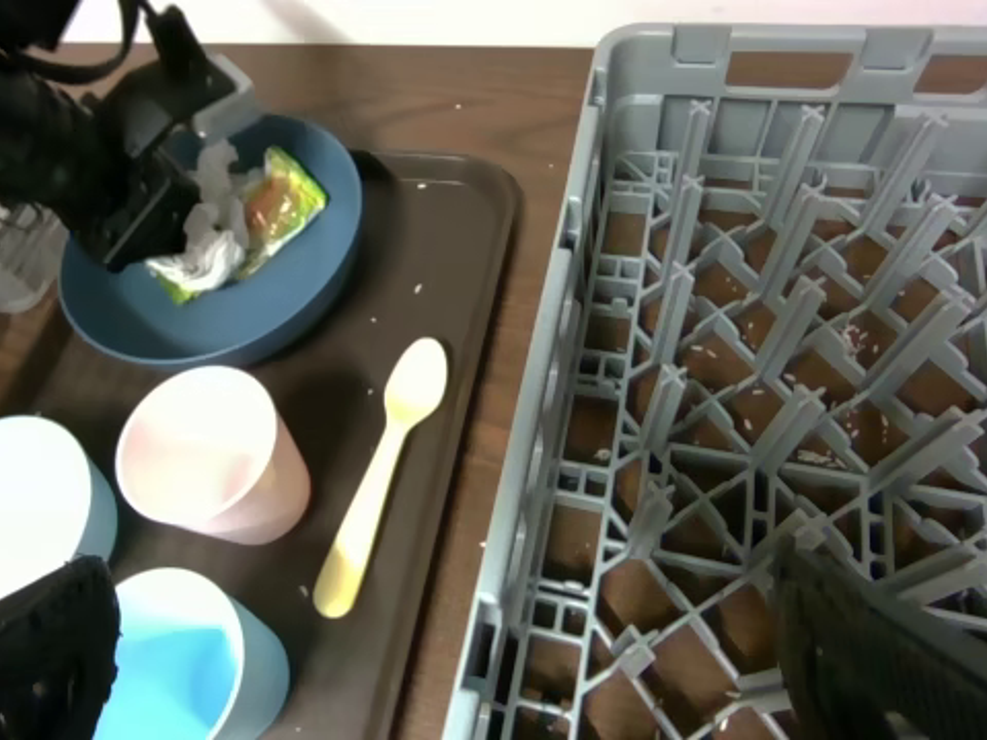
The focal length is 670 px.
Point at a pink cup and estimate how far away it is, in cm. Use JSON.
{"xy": [210, 461], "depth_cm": 34.3}
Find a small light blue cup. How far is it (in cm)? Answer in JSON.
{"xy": [200, 687], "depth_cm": 32.8}
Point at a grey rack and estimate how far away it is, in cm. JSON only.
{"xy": [850, 208], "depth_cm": 38.4}
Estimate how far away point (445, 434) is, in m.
0.37
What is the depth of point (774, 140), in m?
0.40
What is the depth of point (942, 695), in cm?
6.5
